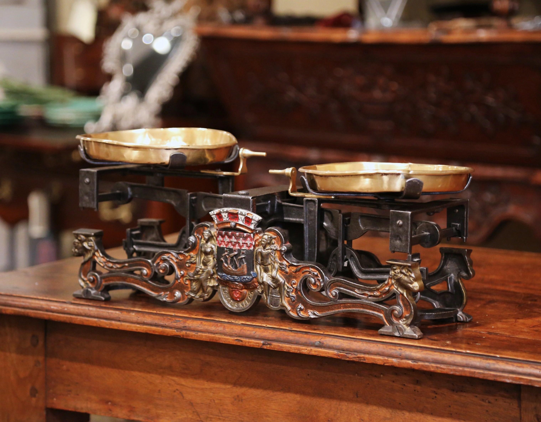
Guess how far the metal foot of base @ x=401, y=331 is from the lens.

The camera is 1.50 meters from the metal foot of base @ x=401, y=331.

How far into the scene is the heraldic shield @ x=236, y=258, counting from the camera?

The heraldic shield @ x=236, y=258 sits about 1.58 meters away.

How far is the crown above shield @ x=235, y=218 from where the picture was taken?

Roughly 1.58 meters.

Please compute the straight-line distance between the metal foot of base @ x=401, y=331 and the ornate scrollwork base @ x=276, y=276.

Looks like 0.18 meters.

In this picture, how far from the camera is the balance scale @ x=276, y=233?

Depth: 1.57 meters.

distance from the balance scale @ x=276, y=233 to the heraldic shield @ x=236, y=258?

About 0.07 meters.

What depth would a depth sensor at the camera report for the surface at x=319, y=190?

Around 1.57 meters.

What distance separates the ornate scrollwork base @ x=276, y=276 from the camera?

It's 1.57 meters away.

